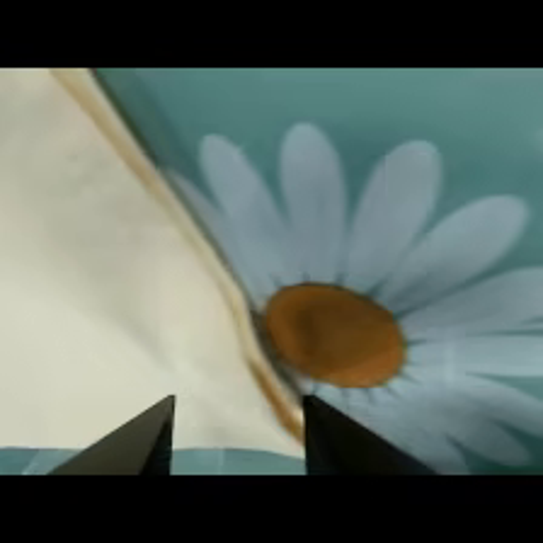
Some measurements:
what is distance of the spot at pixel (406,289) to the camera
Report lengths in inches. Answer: ~6.2 in.
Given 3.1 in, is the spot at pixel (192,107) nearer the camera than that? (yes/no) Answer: No.
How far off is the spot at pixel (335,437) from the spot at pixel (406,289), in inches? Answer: ~1.8 in.
